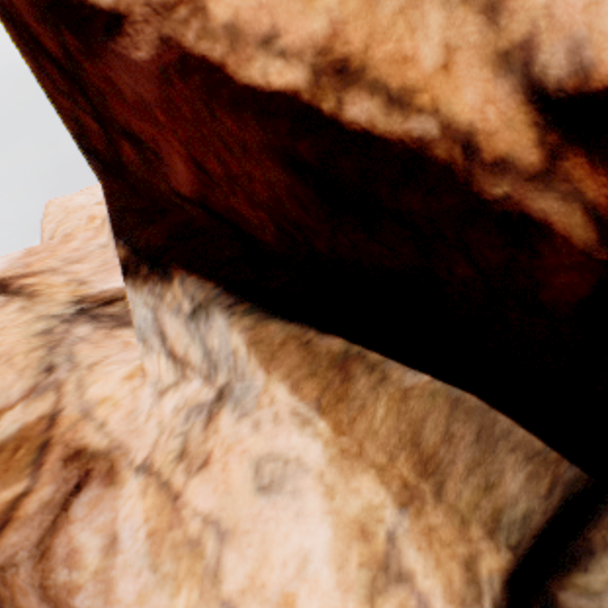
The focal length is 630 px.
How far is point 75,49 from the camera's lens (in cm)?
406

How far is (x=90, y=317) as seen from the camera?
673 centimetres

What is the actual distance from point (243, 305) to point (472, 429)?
6.29 ft

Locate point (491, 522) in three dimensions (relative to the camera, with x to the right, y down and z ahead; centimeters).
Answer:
(128, 148, 411)

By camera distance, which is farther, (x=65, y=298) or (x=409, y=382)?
(x=65, y=298)

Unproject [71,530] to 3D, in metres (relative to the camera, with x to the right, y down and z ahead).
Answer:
(-1.60, 1.59, 4.61)

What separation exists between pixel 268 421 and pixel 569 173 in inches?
98.2

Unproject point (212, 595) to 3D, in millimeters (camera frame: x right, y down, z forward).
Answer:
(-514, 1703, 3750)

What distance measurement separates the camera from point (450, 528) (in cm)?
399

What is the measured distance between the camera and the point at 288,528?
12.2 ft

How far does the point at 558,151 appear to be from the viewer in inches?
109

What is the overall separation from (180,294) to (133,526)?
1752 mm

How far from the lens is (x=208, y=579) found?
150 inches

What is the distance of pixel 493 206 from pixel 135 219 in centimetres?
342

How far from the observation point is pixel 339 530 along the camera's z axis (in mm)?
3699

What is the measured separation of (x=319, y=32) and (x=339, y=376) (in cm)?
221

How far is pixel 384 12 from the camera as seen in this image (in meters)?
3.19

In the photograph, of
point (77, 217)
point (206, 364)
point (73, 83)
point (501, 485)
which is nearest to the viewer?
point (501, 485)

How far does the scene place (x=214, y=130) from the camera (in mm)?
3867

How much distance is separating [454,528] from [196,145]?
3.01 metres

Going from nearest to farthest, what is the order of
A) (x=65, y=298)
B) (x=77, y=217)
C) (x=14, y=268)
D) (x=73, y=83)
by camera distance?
1. (x=73, y=83)
2. (x=65, y=298)
3. (x=14, y=268)
4. (x=77, y=217)

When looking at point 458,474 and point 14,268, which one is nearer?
point 458,474

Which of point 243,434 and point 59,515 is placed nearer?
point 243,434
